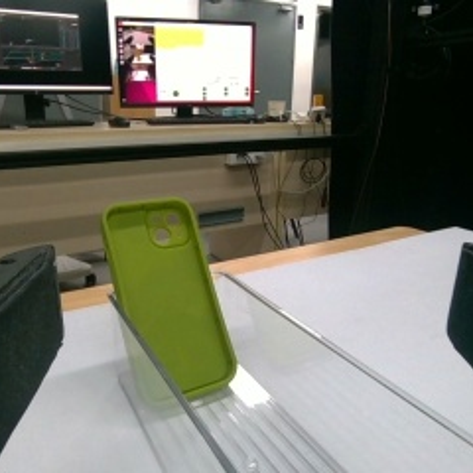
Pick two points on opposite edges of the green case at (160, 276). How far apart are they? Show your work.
True size: about 15.4 cm
Edge pixels: (139, 202), (196, 397)
Size in the image = sqrt((196 - 139)^2 + (397 - 202)^2) = 203 px
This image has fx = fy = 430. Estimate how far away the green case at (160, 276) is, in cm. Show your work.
Distance = focal length * true size / size in the image = 430 * 15.4 / 203 = 32.6 cm
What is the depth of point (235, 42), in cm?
188.2
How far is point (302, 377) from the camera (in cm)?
27.4
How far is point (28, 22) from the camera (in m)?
1.59
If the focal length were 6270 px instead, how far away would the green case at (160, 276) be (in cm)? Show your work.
Distance = focal length * true size / size in the image = 6270 * 15.4 / 203 = 475.7 cm
